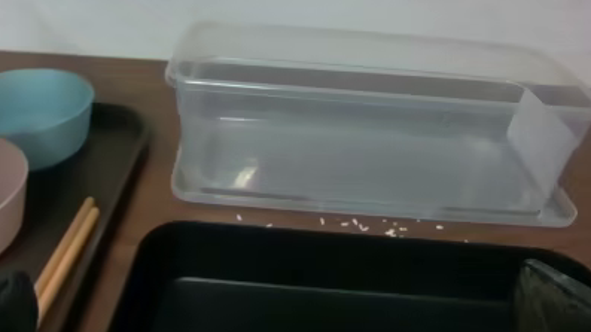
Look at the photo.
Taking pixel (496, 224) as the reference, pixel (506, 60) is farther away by 6.6 centimetres.
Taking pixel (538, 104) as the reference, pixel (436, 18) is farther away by 18.0 centimetres.
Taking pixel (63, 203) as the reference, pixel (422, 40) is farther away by 16.1 centimetres.
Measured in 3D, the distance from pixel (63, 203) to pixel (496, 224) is 33.5 centimetres.
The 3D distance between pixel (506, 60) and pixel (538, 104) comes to 6.9 centimetres.
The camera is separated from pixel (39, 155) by 37.1 centimetres.
